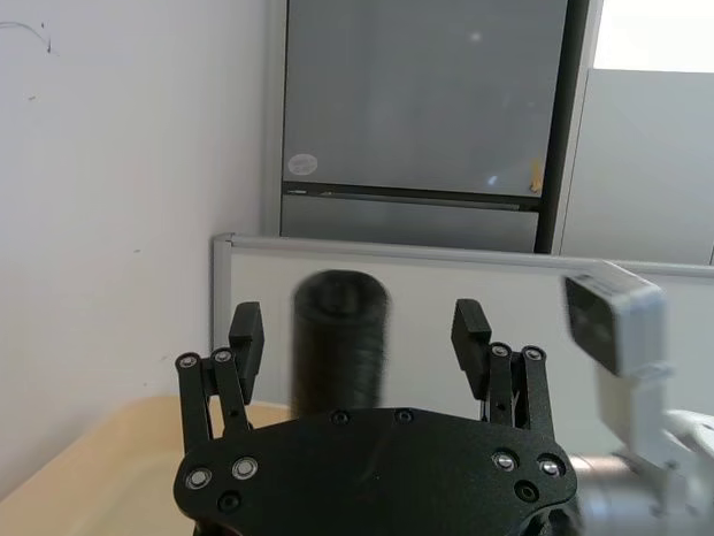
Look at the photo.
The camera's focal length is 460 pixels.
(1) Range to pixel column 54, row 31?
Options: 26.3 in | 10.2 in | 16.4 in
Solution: 16.4 in
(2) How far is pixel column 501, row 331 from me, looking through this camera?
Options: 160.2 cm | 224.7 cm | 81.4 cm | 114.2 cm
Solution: 81.4 cm
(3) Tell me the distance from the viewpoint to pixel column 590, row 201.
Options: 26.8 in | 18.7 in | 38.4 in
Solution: 38.4 in
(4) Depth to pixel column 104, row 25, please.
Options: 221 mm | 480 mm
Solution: 480 mm
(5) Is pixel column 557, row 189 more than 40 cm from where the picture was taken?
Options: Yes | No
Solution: Yes
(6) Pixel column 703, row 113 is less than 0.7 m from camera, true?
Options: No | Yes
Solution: No
